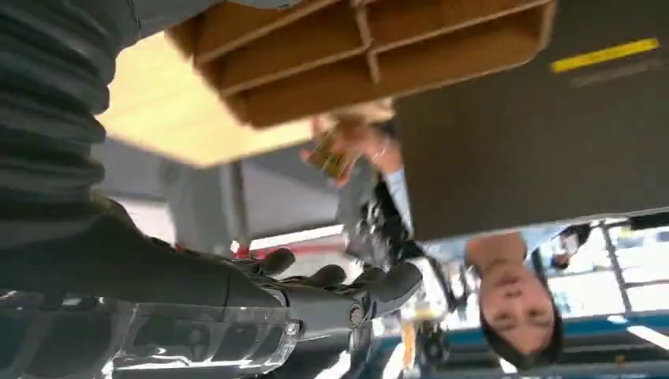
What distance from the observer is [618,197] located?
0.220 metres

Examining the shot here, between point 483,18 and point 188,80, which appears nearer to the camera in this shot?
point 483,18

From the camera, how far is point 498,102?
0.947 feet

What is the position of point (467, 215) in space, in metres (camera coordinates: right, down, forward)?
(0.097, 0.017, 0.250)

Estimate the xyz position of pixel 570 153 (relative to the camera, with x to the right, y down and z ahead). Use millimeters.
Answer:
(171, -28, 246)

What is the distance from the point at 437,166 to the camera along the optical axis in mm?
279

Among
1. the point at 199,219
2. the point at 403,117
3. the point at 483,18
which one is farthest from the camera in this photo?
the point at 199,219

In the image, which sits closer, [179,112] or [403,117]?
[403,117]

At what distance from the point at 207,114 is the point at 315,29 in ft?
1.073

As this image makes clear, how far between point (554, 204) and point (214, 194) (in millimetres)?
1451

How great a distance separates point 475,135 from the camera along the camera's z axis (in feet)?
0.924

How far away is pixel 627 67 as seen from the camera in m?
0.262

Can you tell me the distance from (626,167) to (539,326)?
23.55 inches

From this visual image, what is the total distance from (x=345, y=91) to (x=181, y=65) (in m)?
0.240

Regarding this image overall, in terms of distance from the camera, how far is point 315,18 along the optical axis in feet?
0.685

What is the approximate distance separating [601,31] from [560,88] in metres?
0.068

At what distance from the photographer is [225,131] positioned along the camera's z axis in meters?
0.549

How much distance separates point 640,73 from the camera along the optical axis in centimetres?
25.6

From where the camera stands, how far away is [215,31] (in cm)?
19.8

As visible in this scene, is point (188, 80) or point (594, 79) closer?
point (594, 79)

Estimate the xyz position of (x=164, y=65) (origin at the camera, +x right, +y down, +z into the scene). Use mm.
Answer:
(-183, -136, 364)

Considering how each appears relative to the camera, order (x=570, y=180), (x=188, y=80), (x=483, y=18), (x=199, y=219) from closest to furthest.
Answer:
(x=483, y=18) < (x=570, y=180) < (x=188, y=80) < (x=199, y=219)
